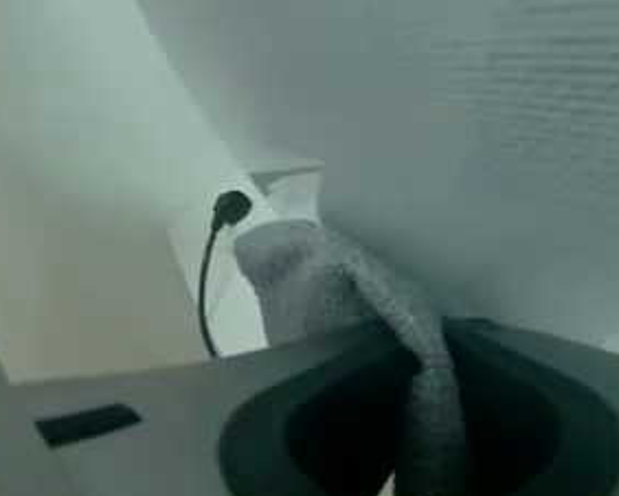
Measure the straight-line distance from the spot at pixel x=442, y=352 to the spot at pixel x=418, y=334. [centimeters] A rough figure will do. roughly 1 cm
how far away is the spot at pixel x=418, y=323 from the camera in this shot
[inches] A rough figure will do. roughly 4 in
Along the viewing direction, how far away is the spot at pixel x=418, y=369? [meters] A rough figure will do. roughly 0.09 m
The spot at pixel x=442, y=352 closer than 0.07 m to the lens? no
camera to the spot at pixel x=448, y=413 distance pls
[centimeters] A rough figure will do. roughly 9 cm
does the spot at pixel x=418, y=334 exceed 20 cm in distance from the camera no
